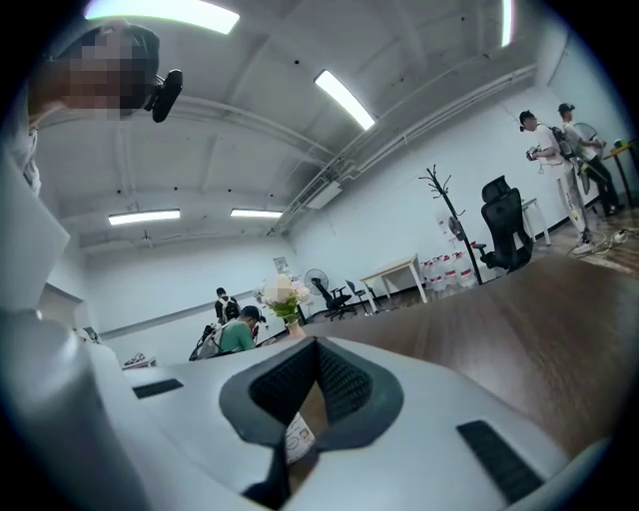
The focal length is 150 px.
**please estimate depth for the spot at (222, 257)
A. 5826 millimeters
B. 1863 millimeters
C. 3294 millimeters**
C

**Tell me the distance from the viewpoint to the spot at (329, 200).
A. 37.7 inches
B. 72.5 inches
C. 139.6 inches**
C

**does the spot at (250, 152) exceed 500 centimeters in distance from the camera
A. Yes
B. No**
B

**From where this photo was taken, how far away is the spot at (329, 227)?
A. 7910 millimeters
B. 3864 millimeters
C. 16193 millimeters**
B

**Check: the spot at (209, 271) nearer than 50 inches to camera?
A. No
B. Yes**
A

